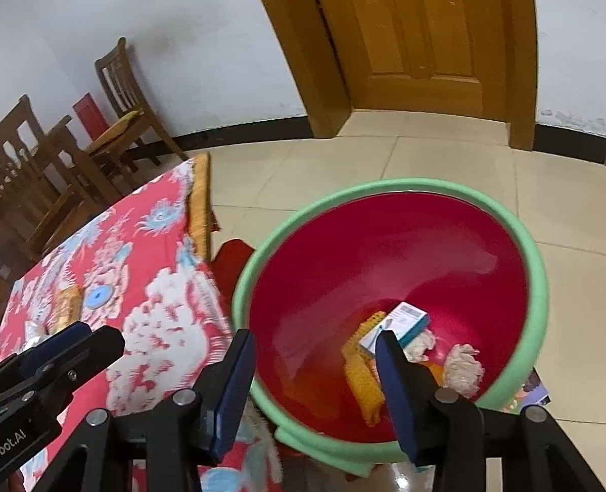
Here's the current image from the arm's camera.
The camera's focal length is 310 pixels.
**Question:** camera to point (512, 127) distance pls
**Answer:** About 36.0 inches

**Question:** Could you check if point (305, 34) is closer to the camera than 20 inches? True or false?
**Answer:** False

**Question:** In terms of depth, which comes first from the camera: point (463, 286) or point (167, 289)?
**Answer:** Point (167, 289)

